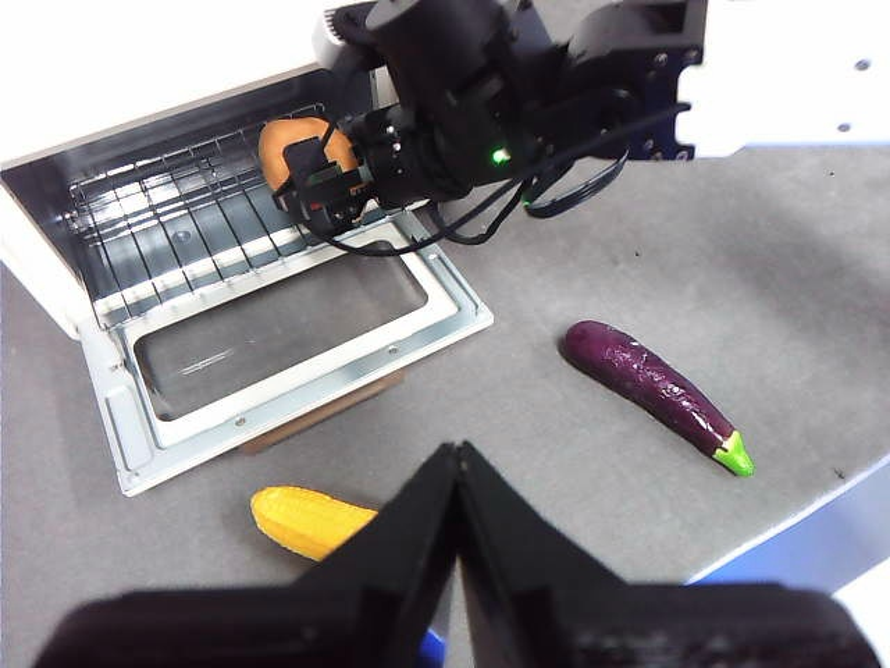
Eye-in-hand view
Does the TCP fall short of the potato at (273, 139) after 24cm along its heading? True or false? True.
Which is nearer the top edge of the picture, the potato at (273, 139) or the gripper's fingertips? The potato at (273, 139) is nearer the top of the picture than the gripper's fingertips.
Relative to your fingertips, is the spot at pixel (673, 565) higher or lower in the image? In the image, the spot at pixel (673, 565) appears lower than the fingertips.
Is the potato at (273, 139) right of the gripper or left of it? To bring the tool in line with the potato at (273, 139), nudge it left.
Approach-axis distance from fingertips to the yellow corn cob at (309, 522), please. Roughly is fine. Looking down the gripper's axis, the fingertips are behind the yellow corn cob at (309, 522) by 0.24m.
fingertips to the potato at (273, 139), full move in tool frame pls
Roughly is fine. Measured from the fingertips in gripper coordinates, the potato at (273, 139) lies 0.14m to the left, 0.04m up and 0.38m forward.
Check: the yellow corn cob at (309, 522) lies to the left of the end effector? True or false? True.
